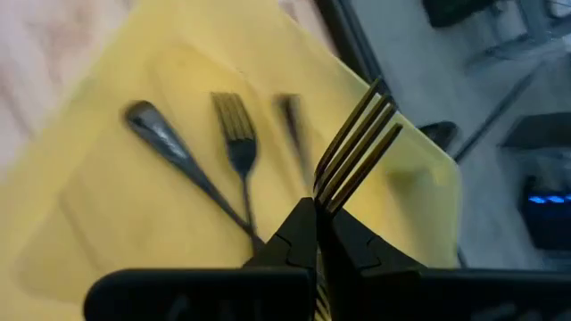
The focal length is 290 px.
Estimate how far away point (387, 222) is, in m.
0.26
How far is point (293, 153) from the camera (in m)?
0.23
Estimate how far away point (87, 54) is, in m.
0.16
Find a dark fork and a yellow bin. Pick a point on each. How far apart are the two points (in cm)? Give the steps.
Dark fork: pixel (235, 119), depth ~ 20.2 cm
Yellow bin: pixel (105, 213), depth ~ 15.3 cm
Gap across the image ~ 8.3 cm
Depth gap = 20.2 - 15.3 = 4.9 cm
Straight-line distance = sqrt(gap across the image**2 + depth gap**2) = sqrt(8.3**2 + 4.9**2) = 9.6 cm
